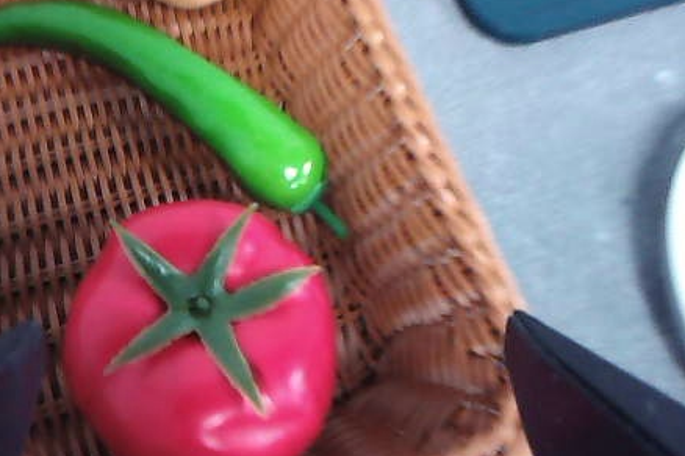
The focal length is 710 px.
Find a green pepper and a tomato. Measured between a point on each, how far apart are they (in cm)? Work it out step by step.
Green pepper: pixel (277, 160), depth ≈ 24.6 cm
Tomato: pixel (163, 383), depth ≈ 18.0 cm
Gap in the image plane ≈ 6.4 cm
Depth gap = 24.6 - 18.0 = 6.6 cm
Distance = √(gap in the image plane² + depth gap²) = √(6.4² + 6.6²) = 9.2 cm
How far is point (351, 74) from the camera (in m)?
0.253
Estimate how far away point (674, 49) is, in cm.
33.3
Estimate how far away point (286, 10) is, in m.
0.280
